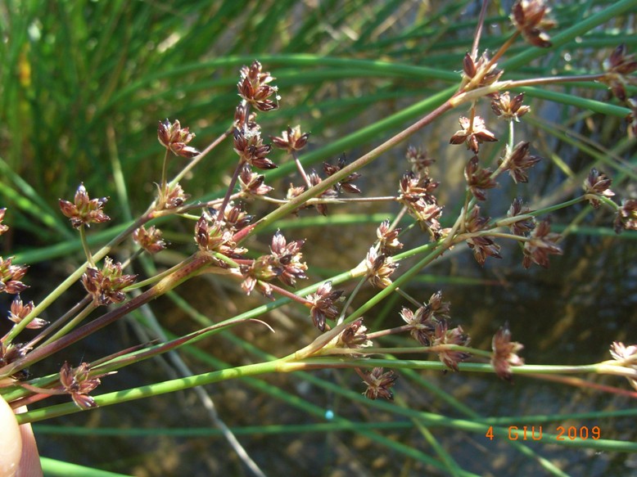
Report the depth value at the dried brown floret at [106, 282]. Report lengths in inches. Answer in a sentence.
Measured from the camera, the dried brown floret at [106, 282] is 5.0in away.
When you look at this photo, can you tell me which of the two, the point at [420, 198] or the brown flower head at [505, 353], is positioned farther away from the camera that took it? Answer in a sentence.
Between the point at [420, 198] and the brown flower head at [505, 353], the object deeper in the scene is the point at [420, 198].
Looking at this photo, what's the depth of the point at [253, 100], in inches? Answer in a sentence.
The camera's distance to the point at [253, 100] comes out to 5.1in.
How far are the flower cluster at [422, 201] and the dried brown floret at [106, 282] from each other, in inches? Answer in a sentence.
The dried brown floret at [106, 282] lies at a distance from the flower cluster at [422, 201] of about 1.9in.
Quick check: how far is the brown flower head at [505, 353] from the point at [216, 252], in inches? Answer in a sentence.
From the brown flower head at [505, 353] to the point at [216, 252] it is 1.7in.
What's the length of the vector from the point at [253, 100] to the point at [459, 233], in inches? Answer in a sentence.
In the real scene, the point at [253, 100] and the point at [459, 233] are separated by 1.4in, point to point.
